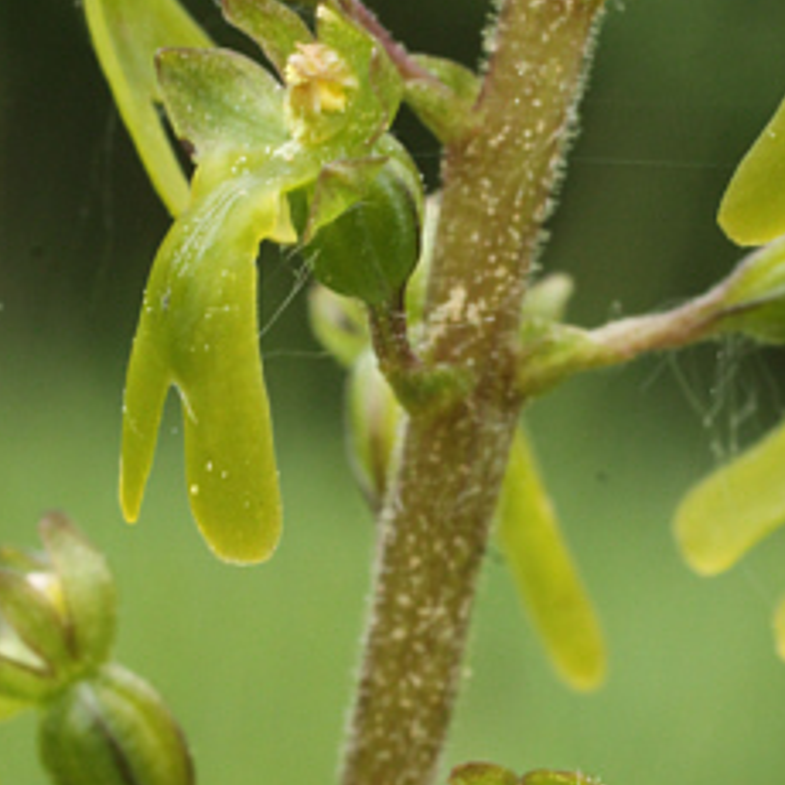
For this image, determine the depth of the petal @ x=209, y=366. Use inches.
About 3.8 inches.
What is the Euclidean distance between the green orchid flower @ x=230, y=237 and the point at x=465, y=121 (inches)?
Estimated: 0.3 inches.
Find the depth of the green orchid flower @ x=230, y=237. Use inches.
3.8 inches or so.
How far is the point at x=465, y=121 from where the picture was taken (inches)?
4.0 inches from the camera.
Let me know the depth of the point at x=503, y=127. Use inches.
About 4.0 inches.
